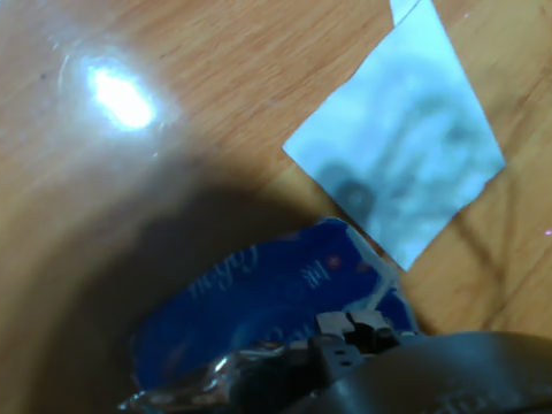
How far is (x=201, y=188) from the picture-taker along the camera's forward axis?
30.0 centimetres

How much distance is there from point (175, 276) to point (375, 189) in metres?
0.14

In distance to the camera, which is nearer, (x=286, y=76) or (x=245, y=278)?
(x=245, y=278)

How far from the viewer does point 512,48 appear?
347 millimetres

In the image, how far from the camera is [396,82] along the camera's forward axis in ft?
1.06

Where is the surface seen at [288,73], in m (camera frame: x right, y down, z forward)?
(0.007, -0.079, 0.307)

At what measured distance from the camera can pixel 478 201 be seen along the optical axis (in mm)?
352

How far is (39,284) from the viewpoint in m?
0.28

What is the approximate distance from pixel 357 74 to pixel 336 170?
0.06 metres

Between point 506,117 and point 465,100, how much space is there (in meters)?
0.03

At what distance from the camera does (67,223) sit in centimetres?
28.2

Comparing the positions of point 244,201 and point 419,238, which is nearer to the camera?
point 244,201

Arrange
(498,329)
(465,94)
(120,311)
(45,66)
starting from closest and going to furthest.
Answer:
(45,66) → (120,311) → (465,94) → (498,329)

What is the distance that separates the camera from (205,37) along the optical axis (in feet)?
0.96

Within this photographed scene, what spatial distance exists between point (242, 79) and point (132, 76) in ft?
0.20

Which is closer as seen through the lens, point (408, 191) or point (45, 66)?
point (45, 66)

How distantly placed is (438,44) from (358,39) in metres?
0.05

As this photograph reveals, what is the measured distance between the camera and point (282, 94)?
1.008ft

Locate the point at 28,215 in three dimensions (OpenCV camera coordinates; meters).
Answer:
(-0.133, 0.005, 0.276)

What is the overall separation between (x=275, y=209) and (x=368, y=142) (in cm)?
7.2

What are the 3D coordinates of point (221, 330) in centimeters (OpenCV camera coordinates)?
(-2.9, 6.6, 27.5)

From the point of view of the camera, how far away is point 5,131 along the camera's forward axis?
0.27m

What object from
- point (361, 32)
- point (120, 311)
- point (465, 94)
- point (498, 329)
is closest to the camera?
point (120, 311)
